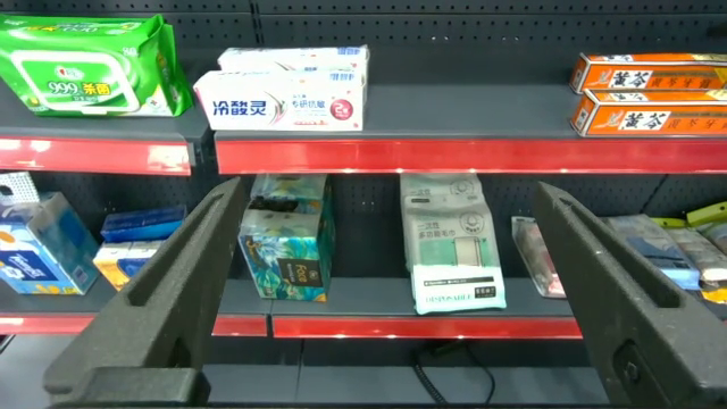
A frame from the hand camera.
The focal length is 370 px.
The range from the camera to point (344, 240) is 33.1 inches.
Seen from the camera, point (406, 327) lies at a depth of 28.0 inches.
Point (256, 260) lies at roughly 25.9 inches from the camera.
